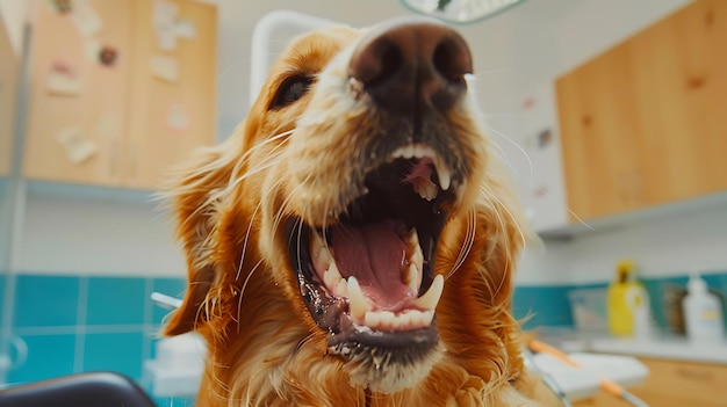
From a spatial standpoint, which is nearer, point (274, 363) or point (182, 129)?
point (274, 363)

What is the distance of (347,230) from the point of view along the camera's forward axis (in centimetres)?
73

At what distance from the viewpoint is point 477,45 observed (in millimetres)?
3238

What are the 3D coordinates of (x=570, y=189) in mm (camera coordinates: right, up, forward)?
(1262, 85, 3061)

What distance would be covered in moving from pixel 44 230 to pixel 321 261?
2.00 meters

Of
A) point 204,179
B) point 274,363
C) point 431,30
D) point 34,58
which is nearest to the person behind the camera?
point 431,30

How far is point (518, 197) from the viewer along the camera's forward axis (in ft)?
3.04

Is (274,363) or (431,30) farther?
(274,363)

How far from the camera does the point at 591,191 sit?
2.91 m

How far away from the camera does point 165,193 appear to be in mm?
957

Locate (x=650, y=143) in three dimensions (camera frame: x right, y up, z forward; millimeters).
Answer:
(1470, 309, 2572)

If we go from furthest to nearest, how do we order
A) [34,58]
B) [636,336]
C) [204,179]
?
[636,336] → [34,58] → [204,179]

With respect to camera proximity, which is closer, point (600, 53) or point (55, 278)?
point (55, 278)

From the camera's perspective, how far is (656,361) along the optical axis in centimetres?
222

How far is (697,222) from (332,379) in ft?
8.84

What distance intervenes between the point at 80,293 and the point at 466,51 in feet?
7.33

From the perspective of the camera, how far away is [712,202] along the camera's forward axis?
2.51 m

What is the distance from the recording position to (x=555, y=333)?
303 centimetres

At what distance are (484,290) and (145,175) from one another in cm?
173

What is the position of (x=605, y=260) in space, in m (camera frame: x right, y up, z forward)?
(1.56, -0.37, 3.24)

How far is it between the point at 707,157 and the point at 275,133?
2242 millimetres

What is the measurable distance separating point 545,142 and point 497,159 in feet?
8.85

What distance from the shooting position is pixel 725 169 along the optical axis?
7.20 ft
